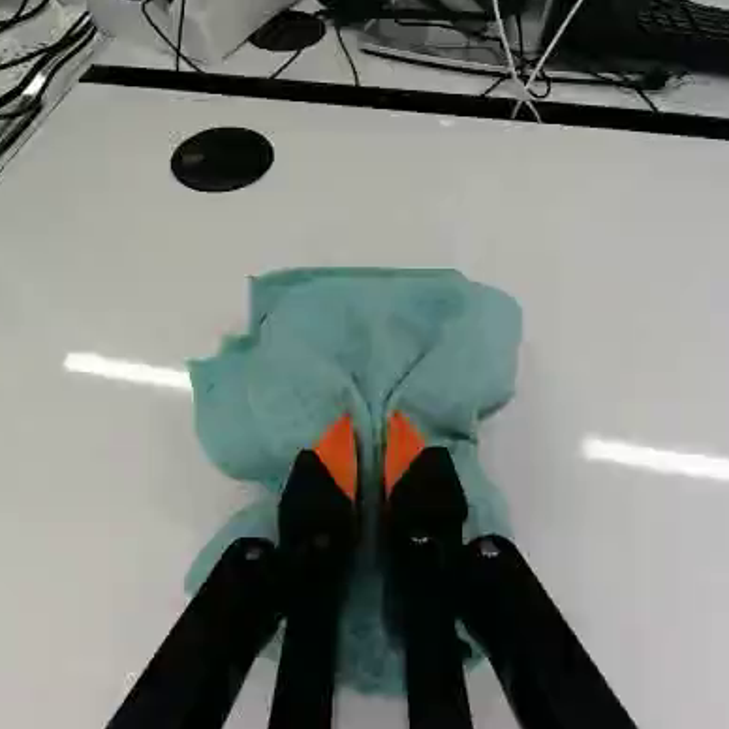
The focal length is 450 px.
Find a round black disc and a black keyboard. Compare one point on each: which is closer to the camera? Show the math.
Round black disc: pixel (226, 158), depth ≈ 39.6 cm
Black keyboard: pixel (619, 31), depth ≈ 43.8 cm
Compare the depths: 39.6 < 43.8
Answer: round black disc
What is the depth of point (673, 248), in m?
0.344
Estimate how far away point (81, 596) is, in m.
0.224
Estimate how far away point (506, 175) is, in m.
0.385
